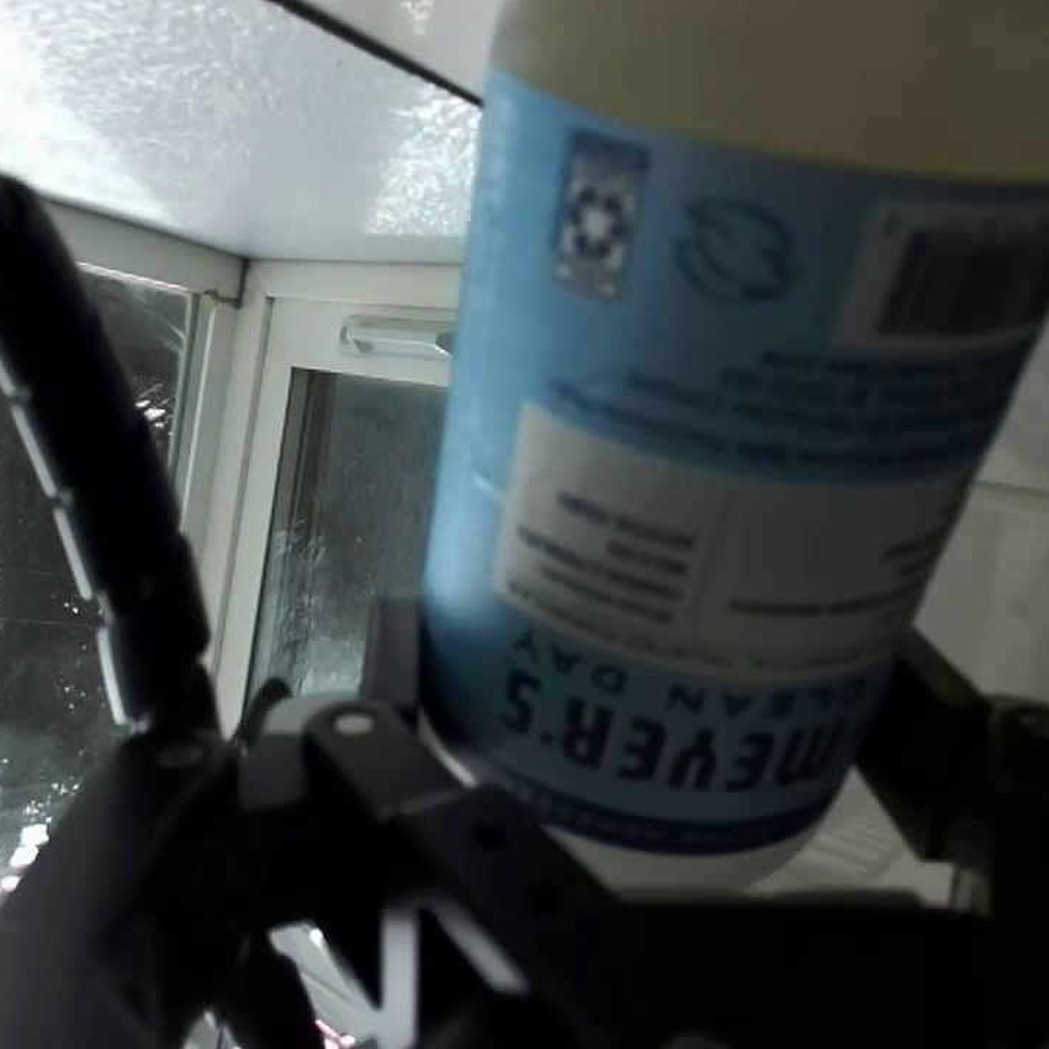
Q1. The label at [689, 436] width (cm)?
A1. 5.5 cm

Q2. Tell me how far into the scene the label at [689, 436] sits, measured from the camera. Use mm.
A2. 100 mm

